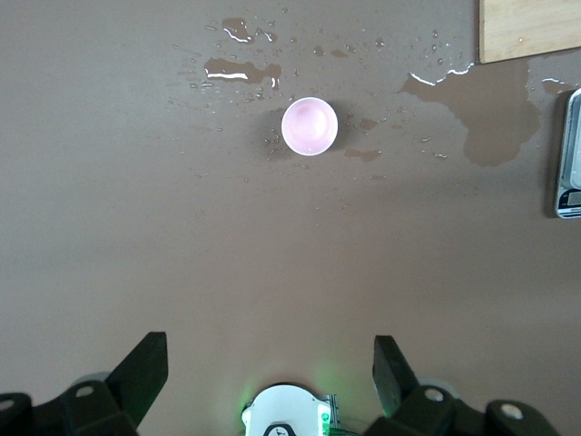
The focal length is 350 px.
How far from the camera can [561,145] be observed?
0.548 m

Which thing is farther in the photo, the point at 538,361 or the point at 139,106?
the point at 538,361

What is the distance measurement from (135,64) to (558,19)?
614mm

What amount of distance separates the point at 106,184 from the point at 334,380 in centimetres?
57.2

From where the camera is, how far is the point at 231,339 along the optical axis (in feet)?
2.271

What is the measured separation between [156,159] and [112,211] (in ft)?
0.419

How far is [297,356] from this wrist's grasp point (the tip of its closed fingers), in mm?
576

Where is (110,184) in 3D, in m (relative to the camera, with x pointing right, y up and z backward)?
(-0.312, 0.063, -0.596)

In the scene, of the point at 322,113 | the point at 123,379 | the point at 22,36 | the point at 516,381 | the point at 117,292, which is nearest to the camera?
the point at 123,379

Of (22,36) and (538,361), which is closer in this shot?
(22,36)

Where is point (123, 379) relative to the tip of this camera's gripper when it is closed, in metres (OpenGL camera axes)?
(-0.045, 0.011, 0.050)

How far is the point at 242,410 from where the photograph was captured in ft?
2.463

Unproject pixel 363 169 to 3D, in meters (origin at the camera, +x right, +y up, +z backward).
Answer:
(0.115, 0.086, -0.578)

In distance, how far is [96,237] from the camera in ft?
2.062

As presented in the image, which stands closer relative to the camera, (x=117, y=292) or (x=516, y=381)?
(x=117, y=292)

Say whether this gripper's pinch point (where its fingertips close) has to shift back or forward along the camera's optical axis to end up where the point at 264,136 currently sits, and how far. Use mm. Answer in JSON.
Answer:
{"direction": "forward", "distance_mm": 401}

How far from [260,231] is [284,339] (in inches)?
9.01

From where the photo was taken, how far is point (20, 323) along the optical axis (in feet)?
2.274

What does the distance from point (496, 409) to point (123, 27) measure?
0.624m

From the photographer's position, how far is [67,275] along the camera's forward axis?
0.655m

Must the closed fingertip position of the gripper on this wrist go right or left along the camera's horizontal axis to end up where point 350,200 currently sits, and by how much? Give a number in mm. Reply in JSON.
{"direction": "right", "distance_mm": 107}

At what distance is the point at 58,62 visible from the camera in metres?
0.535

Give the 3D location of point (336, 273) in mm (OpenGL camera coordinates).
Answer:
(78, -94, -641)

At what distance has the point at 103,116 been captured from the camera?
56.0cm

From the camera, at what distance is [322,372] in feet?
2.339

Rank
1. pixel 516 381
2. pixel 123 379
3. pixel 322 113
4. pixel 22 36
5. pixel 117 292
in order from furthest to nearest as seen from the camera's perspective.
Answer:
1. pixel 516 381
2. pixel 117 292
3. pixel 22 36
4. pixel 322 113
5. pixel 123 379

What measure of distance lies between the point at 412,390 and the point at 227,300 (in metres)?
0.583
